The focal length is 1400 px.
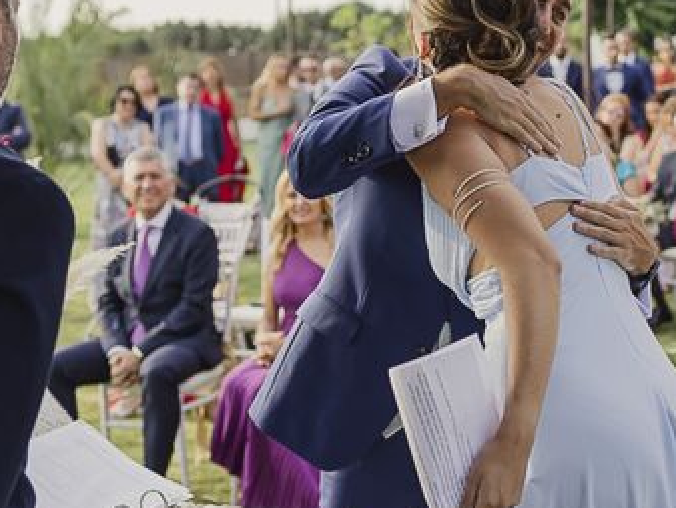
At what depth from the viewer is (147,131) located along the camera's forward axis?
544 inches

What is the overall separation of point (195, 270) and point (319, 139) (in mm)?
4103

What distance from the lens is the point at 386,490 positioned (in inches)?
126

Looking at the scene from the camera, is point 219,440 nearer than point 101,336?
Yes

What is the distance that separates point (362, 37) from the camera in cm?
3902

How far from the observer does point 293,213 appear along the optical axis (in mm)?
6350

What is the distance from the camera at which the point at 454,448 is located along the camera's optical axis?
7.92 ft

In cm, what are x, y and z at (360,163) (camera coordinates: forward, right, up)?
(277, 4, 18)

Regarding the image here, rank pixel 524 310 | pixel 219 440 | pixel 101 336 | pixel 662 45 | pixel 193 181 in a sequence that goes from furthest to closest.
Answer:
pixel 662 45 > pixel 193 181 > pixel 101 336 > pixel 219 440 > pixel 524 310

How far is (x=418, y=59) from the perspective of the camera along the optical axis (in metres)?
2.84

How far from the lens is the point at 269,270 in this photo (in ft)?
21.4

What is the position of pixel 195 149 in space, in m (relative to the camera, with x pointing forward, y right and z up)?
(14.92, -1.50, 1.10)

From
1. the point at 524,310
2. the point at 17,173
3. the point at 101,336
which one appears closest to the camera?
the point at 17,173

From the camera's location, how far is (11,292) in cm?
177

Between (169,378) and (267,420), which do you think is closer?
(267,420)

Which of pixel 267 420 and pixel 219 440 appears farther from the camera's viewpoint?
pixel 219 440

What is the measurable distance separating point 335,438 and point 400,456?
21cm

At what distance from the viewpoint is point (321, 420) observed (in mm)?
3073

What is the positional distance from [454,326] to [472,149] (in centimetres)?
57

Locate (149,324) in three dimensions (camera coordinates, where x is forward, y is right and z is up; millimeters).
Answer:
(6966, -930, -348)

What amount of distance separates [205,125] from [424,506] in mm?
12040

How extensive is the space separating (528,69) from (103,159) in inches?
432

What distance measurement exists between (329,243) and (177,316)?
0.93 meters
